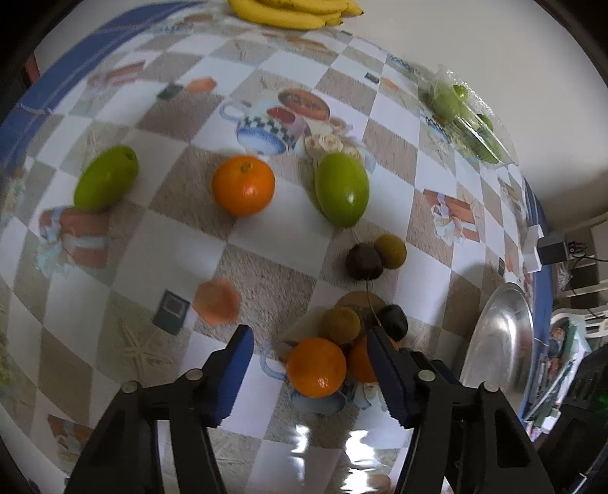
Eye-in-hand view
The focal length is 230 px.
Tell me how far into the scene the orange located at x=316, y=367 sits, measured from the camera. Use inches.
4.7
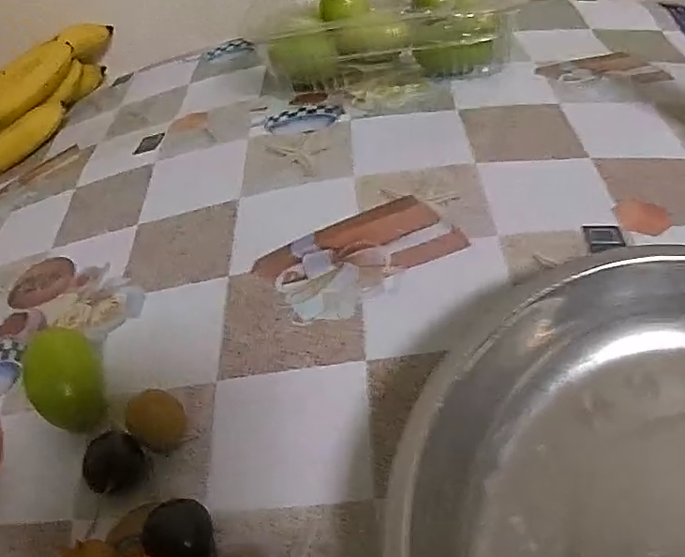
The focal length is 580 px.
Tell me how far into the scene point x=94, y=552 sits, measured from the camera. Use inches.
7.1
